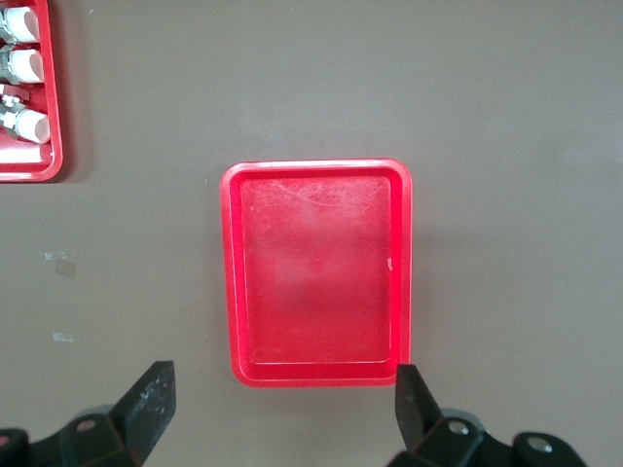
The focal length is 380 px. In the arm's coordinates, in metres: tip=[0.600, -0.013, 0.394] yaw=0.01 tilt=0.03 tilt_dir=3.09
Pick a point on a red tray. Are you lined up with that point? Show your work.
Red tray: at (316, 231)
Where the gripper would land: (312, 244)
Offset right in the image: about 0.006 m
Offset up in the image: about 0.020 m
Image right, in the arm's axes = (cos(yaw), sin(yaw)) = (cos(0.01), sin(0.01)) = (1.000, 0.010)
Image up, in the arm's axes = (-sin(yaw), cos(yaw)) = (-0.010, 1.000)
Move = offset right * image right + offset up * image up = 0.006 * (1.000, 0.010) + 0.020 * (-0.010, 1.000) = (0.006, 0.020) m
Target = tip + move = (0.600, -0.013) + (0.006, 0.020) = (0.606, 0.007) m
Distance to move = sqrt(0.006^2 + 0.020^2) = 0.021 m
Lined up (within 0.02 m)? 0.021 >= 0.02, so no
